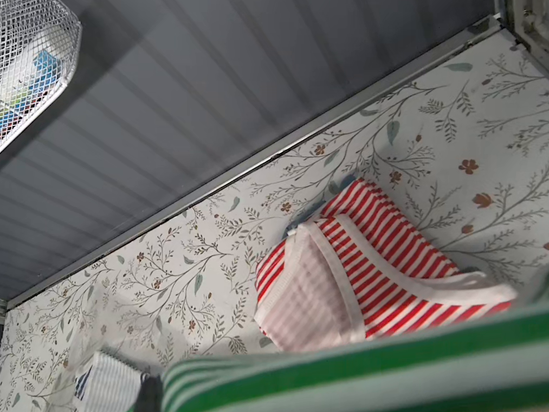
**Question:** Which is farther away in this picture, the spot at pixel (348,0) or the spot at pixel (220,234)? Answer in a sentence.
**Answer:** Of the spot at pixel (348,0) and the spot at pixel (220,234), the one with the larger depth is the spot at pixel (220,234).

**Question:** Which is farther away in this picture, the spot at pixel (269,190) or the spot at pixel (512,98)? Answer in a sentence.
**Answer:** Of the spot at pixel (269,190) and the spot at pixel (512,98), the one with the larger depth is the spot at pixel (269,190).

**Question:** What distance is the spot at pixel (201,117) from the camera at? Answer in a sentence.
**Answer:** Relative to the camera, the spot at pixel (201,117) sits at a depth of 21.4 inches.

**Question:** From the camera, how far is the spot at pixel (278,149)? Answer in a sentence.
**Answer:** In camera coordinates, the spot at pixel (278,149) has a depth of 23.9 inches.

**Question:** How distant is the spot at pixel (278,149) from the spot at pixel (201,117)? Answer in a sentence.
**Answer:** Measured in 3D, the distance from the spot at pixel (201,117) to the spot at pixel (278,149) is 5.4 inches.

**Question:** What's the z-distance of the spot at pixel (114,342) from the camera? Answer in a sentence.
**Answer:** The spot at pixel (114,342) is at a depth of 24.2 inches.

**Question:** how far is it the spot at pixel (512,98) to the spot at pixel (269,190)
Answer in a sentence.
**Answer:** A straight line from the spot at pixel (512,98) to the spot at pixel (269,190) would be 11.6 inches long.

